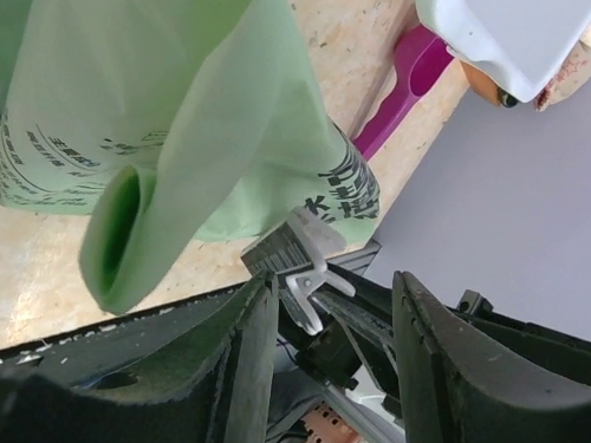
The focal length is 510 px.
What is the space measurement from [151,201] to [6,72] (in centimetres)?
10.8

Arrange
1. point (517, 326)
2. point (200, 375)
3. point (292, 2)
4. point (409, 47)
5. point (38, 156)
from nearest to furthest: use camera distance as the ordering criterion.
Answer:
point (200, 375) < point (38, 156) < point (517, 326) < point (292, 2) < point (409, 47)

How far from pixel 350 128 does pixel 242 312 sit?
45.5cm

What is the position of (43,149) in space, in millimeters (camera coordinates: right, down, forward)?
(-69, -20, 146)

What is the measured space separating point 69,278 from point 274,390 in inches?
21.30

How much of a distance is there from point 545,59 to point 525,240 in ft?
1.603

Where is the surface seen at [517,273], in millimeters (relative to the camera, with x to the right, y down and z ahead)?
(371, 87, 828)

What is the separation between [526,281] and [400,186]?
0.267 m

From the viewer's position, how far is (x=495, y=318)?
0.243 m

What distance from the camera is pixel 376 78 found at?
0.512 metres

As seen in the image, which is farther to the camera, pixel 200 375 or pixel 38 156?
pixel 38 156

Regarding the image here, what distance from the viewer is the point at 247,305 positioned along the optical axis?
110mm

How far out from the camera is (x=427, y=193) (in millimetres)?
896

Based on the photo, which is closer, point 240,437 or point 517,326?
point 240,437

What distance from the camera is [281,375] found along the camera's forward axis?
0.841 meters

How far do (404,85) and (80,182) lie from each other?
1.280ft

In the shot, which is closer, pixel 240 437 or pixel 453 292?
pixel 240 437

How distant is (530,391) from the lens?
0.204 ft

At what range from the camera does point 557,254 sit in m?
0.792

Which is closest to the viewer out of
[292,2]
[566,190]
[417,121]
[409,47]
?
[292,2]

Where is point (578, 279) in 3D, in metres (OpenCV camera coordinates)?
(0.451, 0.092, 0.778)

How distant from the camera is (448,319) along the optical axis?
0.102 metres

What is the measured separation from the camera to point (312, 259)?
0.660ft
